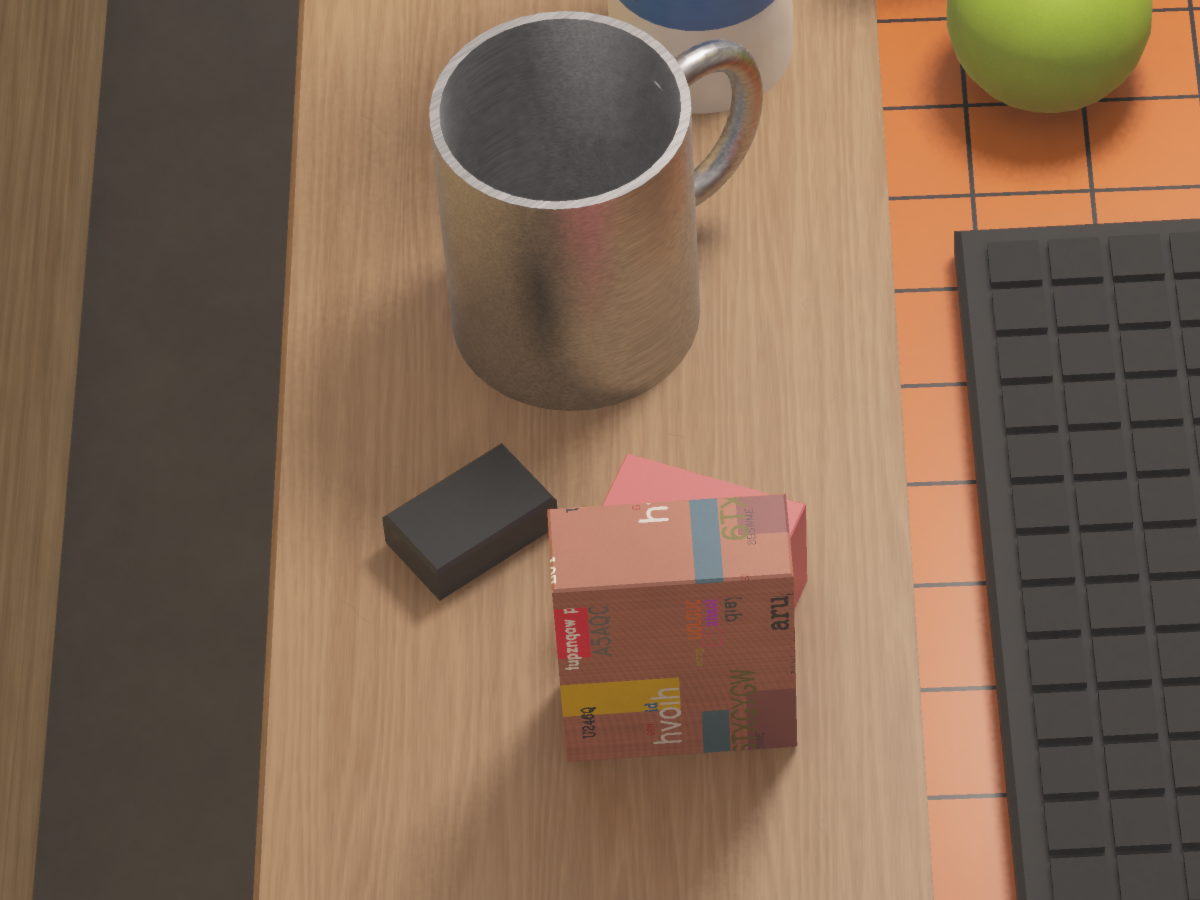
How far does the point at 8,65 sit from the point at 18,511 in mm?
228

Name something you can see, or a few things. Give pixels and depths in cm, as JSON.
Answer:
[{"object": "block", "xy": [469, 521], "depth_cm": 149.2}, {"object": "mug", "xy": [591, 261], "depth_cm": 147.8}]

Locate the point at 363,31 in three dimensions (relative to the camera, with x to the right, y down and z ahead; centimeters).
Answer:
(-7.8, -13.8, 163.5)

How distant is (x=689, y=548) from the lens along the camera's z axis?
1.393 meters

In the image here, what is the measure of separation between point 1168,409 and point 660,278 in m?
0.160

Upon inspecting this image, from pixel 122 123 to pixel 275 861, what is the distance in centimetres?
145.7

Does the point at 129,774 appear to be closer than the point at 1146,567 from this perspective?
No

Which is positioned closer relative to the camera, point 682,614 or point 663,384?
point 682,614

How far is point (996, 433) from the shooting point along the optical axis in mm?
1504

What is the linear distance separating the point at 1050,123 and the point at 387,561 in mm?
269

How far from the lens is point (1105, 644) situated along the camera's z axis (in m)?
1.452

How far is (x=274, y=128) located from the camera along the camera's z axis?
284.5 centimetres

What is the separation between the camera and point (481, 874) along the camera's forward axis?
1434 millimetres

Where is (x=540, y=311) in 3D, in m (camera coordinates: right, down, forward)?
(-0.018, -0.042, 1.497)

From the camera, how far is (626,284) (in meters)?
1.492

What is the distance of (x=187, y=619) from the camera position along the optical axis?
263.7 centimetres

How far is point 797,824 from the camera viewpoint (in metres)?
1.439

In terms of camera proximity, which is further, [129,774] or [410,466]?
[129,774]
